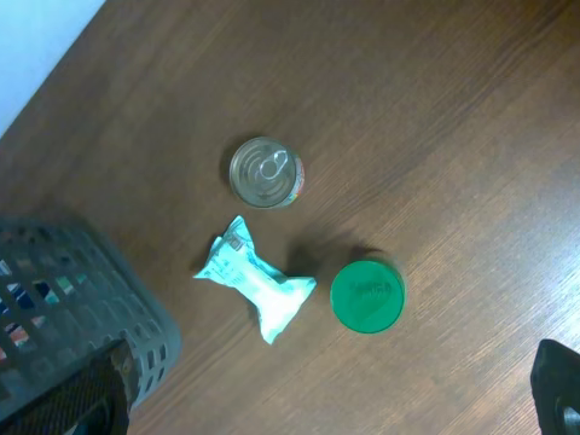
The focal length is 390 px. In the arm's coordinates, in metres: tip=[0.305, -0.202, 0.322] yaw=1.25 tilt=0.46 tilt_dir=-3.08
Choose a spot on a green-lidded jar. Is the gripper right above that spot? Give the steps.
Green-lidded jar: pixel (370, 284)
Going straight down, the gripper lands at: (394, 248)
Gap right in the image: about -0.017 m
Gap up in the image: about -0.026 m
Image right, in the arm's axes = (cos(yaw), sin(yaw)) = (cos(1.25), sin(1.25)) = (0.315, 0.949)
Image up, in the arm's axes = (-sin(yaw), cos(yaw)) = (-0.949, 0.315)
Move = gap right * image right + gap up * image up = -0.017 * (0.315, 0.949) + (-0.026) * (-0.949, 0.315) = (0.019, -0.024) m
New position = tip + move = (0.305, -0.202) + (0.019, -0.024) = (0.324, -0.226) m
Distance to move = sqrt(0.019^2 + (-0.024)^2) = 0.031 m
Lined up (within 0.02 m)? 0.031 >= 0.02, so no
